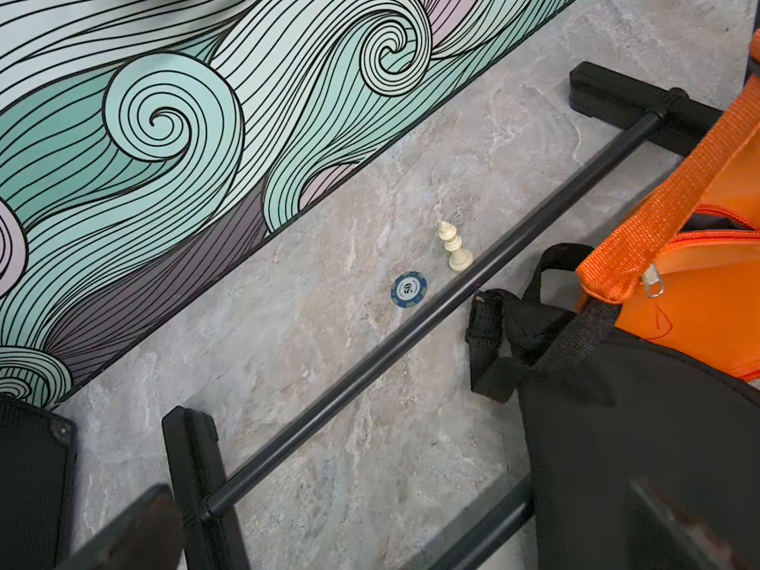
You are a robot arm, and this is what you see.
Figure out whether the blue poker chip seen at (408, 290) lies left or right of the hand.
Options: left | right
right
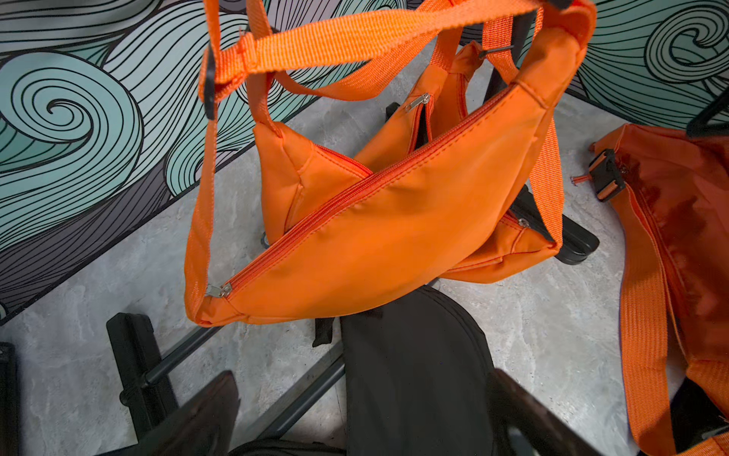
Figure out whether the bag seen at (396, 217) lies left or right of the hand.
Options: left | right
right
